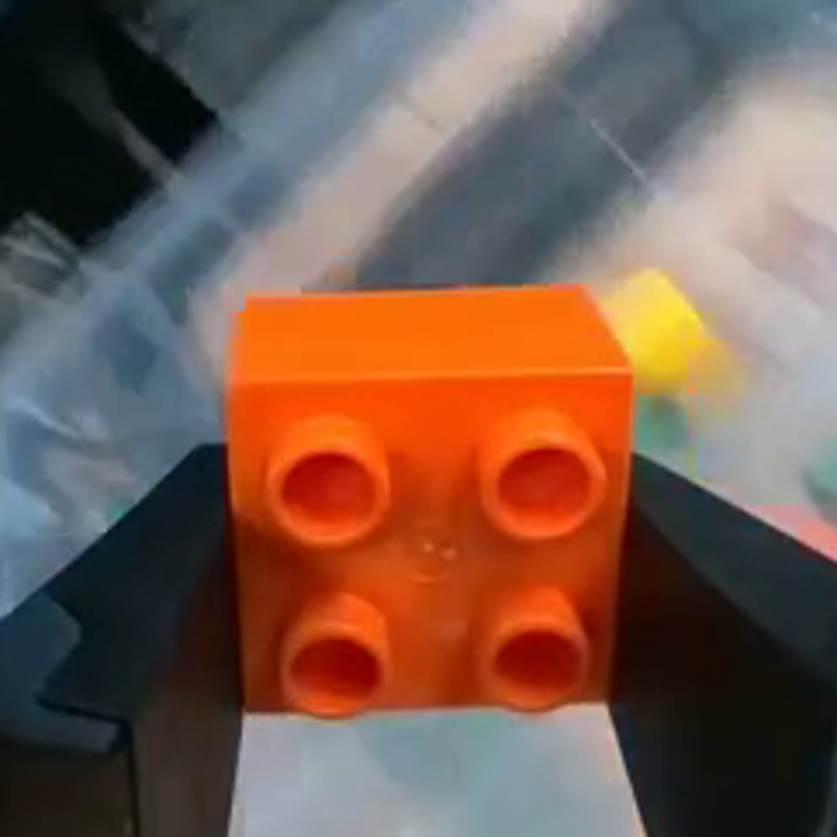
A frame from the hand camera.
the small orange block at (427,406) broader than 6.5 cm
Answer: nope
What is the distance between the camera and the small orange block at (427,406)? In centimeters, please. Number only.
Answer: 8.8
